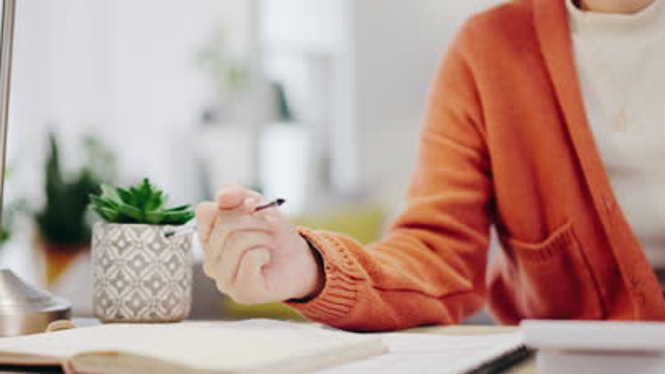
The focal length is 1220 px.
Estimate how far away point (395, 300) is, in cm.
98.9
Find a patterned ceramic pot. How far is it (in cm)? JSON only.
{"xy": [140, 274], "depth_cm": 100.7}
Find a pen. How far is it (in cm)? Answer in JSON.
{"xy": [195, 223], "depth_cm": 100.4}
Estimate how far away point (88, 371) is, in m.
0.747
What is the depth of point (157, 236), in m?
1.011
